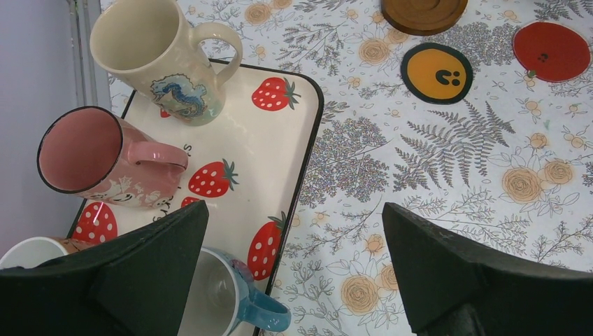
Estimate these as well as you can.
| the blue handle at (270, 320) ↔ the strawberry tray at (301, 139) distance | 0.209 meters. |
| the blue handle at (270, 320) depth from viewpoint | 0.245 meters. |
| the pink cup at (105, 157) distance from viewpoint | 0.334 meters. |
| pixel (352, 224) depth from viewpoint | 0.342 meters. |
